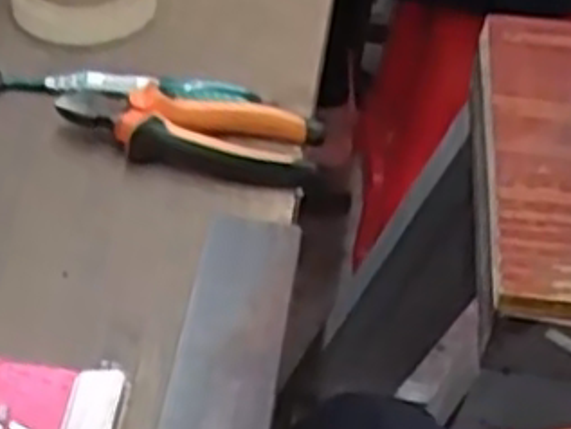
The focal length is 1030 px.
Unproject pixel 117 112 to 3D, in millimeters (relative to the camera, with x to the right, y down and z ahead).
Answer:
(-96, -58, 584)

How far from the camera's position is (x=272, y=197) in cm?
57.2

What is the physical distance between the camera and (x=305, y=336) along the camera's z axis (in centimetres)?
146.6

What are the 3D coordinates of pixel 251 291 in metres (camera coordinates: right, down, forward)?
(-0.017, 0.038, 0.514)

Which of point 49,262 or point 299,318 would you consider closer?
point 49,262

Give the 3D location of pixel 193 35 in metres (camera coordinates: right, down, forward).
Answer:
(-0.062, -0.120, 0.695)

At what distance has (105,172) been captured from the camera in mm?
584

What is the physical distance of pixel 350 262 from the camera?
1518 mm

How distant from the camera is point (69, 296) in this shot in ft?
1.675

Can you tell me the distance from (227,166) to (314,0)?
0.699ft

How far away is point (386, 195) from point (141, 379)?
40.92 inches

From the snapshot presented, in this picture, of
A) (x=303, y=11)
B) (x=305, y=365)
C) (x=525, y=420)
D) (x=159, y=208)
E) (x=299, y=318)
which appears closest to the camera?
(x=159, y=208)

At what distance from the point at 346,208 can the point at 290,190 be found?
1.090 meters

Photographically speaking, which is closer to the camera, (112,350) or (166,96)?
(112,350)

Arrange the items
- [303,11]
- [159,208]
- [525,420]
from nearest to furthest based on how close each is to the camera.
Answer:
[159,208] < [525,420] < [303,11]

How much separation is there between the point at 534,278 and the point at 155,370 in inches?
9.42

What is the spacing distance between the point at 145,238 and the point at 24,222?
0.213 feet

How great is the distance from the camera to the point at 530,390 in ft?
2.101

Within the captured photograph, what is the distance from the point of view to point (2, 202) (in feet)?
1.786

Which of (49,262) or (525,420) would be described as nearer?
(49,262)

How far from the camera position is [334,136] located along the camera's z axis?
1.542m

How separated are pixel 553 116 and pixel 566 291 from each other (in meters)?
0.170

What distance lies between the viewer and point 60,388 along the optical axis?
451 millimetres
